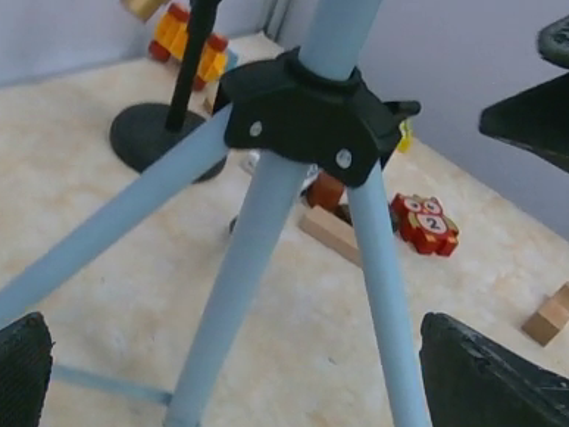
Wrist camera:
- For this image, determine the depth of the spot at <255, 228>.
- The spot at <255, 228> has a depth from the camera of 10.0 inches.
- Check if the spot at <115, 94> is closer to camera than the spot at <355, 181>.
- nope
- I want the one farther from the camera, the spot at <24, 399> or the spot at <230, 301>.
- Of the spot at <24, 399> and the spot at <230, 301>, the more distant from the viewpoint is the spot at <230, 301>.
